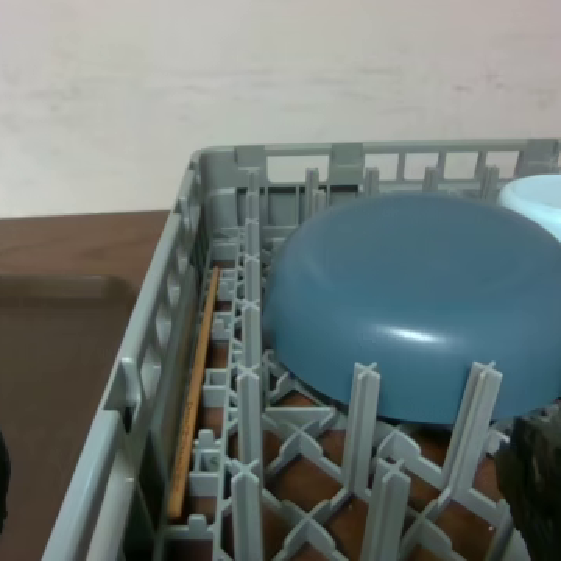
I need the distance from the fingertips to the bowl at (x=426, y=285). 20.0 cm.
